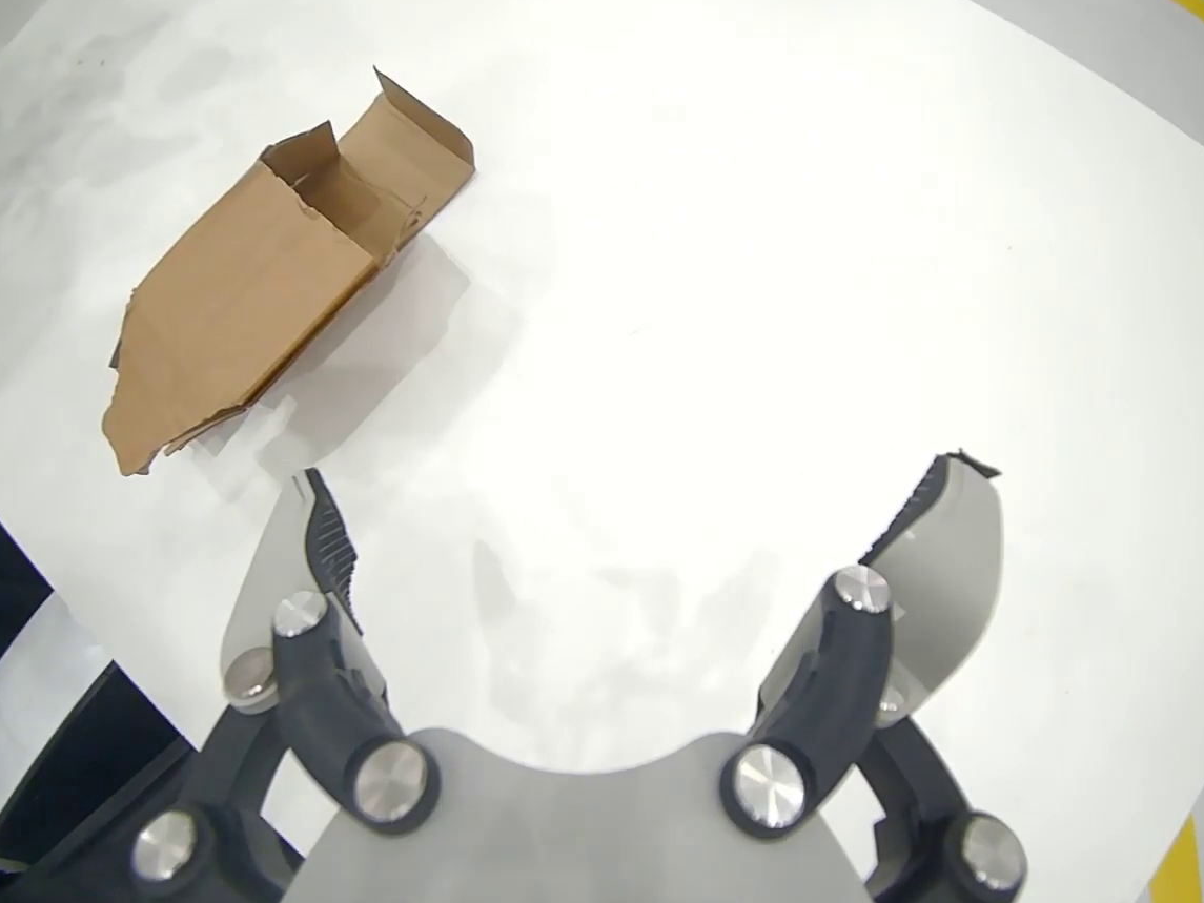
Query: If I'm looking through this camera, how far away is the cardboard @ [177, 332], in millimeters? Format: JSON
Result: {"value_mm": 205}
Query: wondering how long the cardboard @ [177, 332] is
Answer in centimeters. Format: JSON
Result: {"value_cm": 22.7}
